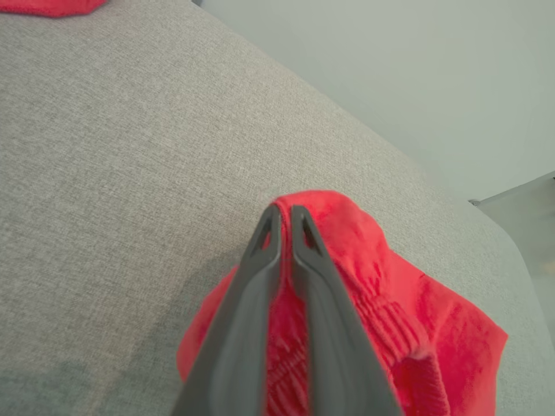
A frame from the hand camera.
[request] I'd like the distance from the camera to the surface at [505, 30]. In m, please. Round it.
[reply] 0.47 m
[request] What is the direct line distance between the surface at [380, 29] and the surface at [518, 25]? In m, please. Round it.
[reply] 0.23 m
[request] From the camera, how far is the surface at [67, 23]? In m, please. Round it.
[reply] 0.17 m
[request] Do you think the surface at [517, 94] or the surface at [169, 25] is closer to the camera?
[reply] The surface at [169, 25]
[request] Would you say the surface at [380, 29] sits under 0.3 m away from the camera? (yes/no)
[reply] No
